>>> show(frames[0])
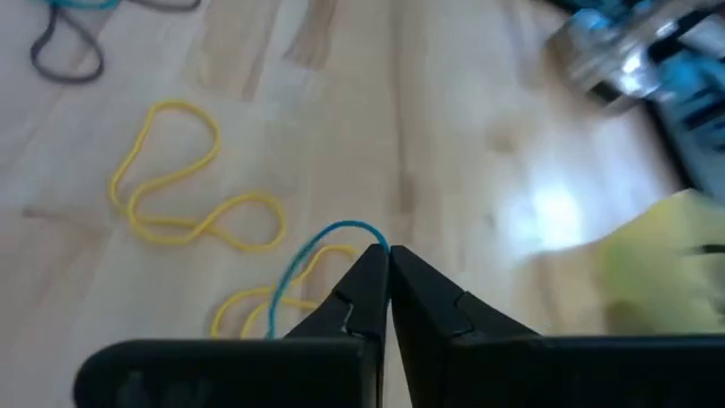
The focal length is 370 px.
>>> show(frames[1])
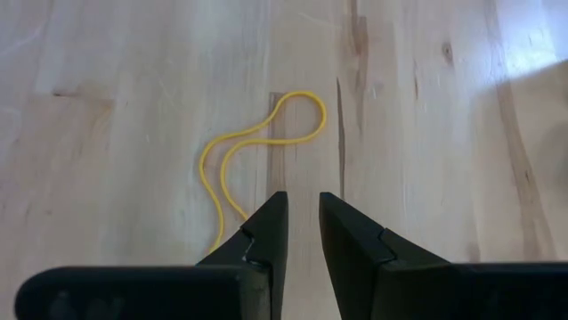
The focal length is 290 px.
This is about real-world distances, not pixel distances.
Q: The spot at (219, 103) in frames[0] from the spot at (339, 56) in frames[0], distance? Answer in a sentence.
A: The estimated distance from the spot at (339, 56) in frames[0] to the spot at (219, 103) in frames[0] is 0.104 m.
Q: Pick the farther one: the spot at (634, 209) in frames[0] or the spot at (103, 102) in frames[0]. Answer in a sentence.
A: Of the two, the spot at (634, 209) in frames[0] and the spot at (103, 102) in frames[0], the farther is the spot at (634, 209) in frames[0].
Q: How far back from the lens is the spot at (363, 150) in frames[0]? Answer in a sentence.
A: Looking through the camera, the spot at (363, 150) in frames[0] is about 0.239 m away.
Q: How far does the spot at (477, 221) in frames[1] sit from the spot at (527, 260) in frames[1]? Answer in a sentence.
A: The real-world distance between the spot at (527, 260) in frames[1] and the spot at (477, 221) in frames[1] is approximately 0.039 m.
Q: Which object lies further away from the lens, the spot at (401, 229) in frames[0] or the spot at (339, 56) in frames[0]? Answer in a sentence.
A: Looking at the spot at (401, 229) in frames[0] and the spot at (339, 56) in frames[0], the one further back is the spot at (339, 56) in frames[0].
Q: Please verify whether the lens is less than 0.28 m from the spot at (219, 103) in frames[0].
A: yes
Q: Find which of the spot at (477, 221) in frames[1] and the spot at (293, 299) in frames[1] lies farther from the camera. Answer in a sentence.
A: Between the spot at (477, 221) in frames[1] and the spot at (293, 299) in frames[1], the more distant from the lens is the spot at (477, 221) in frames[1].
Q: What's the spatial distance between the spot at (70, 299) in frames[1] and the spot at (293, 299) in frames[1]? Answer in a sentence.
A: The estimated distance from the spot at (293, 299) in frames[1] to the spot at (70, 299) in frames[1] is 0.135 m.
